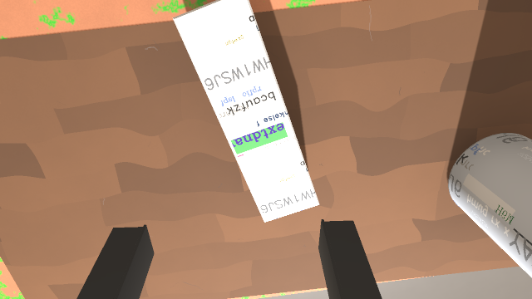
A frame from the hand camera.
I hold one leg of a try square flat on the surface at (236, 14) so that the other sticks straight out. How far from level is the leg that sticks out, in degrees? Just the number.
90
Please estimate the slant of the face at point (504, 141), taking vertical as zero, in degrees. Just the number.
0
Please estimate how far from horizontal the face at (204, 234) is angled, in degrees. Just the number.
0
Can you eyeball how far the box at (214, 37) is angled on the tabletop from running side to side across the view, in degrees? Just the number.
70
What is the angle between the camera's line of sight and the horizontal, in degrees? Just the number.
65
